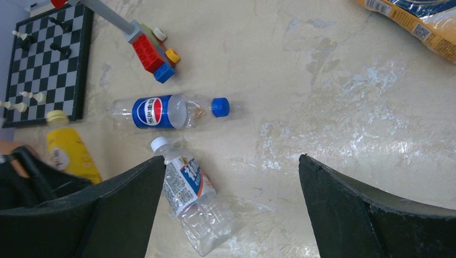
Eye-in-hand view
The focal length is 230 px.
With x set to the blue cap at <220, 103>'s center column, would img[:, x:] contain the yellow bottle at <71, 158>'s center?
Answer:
No.
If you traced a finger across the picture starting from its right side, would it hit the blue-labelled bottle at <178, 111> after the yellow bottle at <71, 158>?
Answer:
No.
